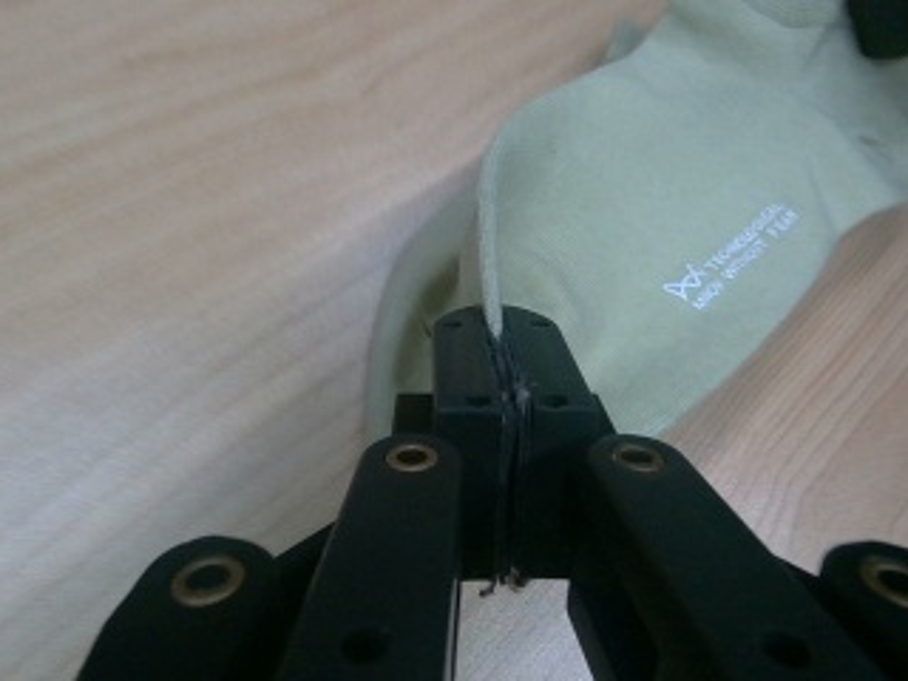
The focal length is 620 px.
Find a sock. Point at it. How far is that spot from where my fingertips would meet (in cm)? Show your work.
Where the fingertips would meet: pixel (484, 381), depth ~ 11.4 cm
Sock: pixel (682, 214), depth ~ 14.8 cm
Forward = object depth - fingertip depth = 14.8 - 11.4 = 3.4 cm
Right of the fingertips ~ 5.1 cm
Down from the fingertips ~ -3.8 cm
Straight-line distance = sqrt(forward**2 + right**2 + down**2) = sqrt(3.4**2 + 5.1**2 + (-3.8)**2) = 7.2 cm
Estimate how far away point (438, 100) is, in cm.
19.6
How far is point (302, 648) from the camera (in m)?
0.049
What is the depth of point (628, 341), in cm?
13.0
